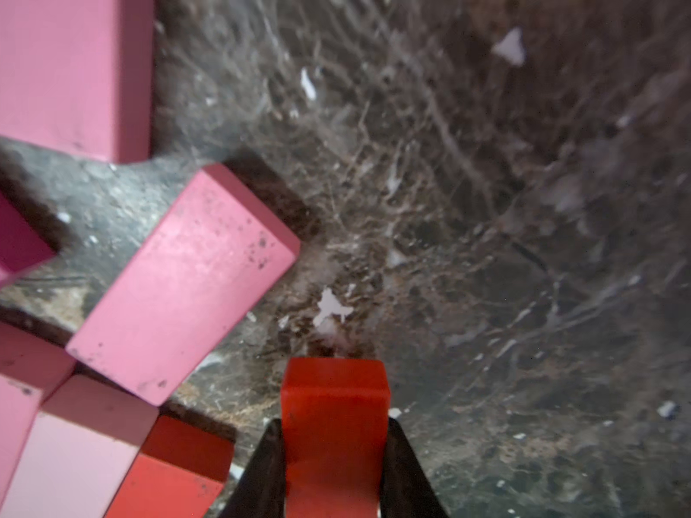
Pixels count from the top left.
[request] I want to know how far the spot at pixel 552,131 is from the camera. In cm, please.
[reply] approximately 8.4 centimetres
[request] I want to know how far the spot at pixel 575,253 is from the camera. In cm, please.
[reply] approximately 9.7 centimetres
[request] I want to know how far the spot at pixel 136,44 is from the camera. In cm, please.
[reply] approximately 5.9 centimetres
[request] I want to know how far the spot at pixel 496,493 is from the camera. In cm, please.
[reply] approximately 13.5 centimetres
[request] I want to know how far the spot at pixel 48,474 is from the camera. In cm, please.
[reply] approximately 8.6 centimetres
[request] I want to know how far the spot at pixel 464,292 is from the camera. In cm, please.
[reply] approximately 9.8 centimetres
